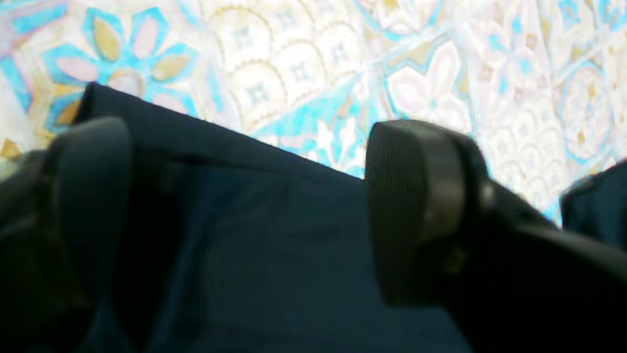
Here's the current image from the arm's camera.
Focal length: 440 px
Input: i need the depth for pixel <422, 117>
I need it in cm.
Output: Roughly 28.3 centimeters
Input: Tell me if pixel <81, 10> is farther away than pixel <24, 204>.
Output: Yes
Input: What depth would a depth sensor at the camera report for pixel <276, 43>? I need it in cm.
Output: Roughly 22.1 centimeters
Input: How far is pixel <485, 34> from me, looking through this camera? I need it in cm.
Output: Roughly 31.3 centimeters
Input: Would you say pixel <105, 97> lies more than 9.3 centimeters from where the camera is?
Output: Yes
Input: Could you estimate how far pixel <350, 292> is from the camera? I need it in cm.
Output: Roughly 24.8 centimeters
